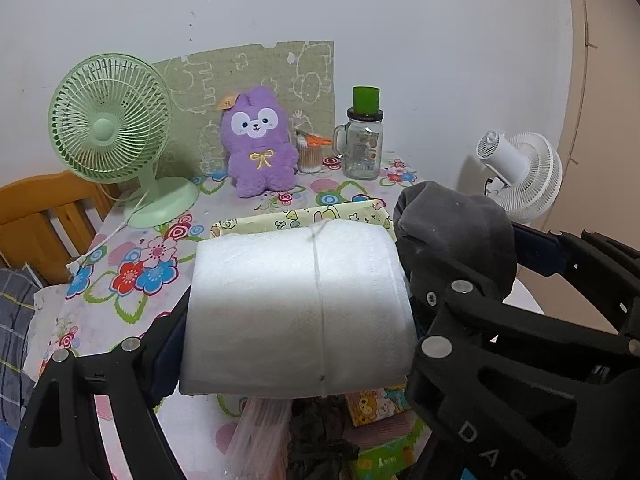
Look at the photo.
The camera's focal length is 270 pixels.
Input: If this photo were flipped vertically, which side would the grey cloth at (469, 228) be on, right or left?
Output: Right.
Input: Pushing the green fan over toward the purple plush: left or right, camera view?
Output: Right.
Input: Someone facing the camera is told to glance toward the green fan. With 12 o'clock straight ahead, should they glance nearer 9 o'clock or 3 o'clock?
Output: 3 o'clock.
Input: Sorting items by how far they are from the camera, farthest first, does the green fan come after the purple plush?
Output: Yes.
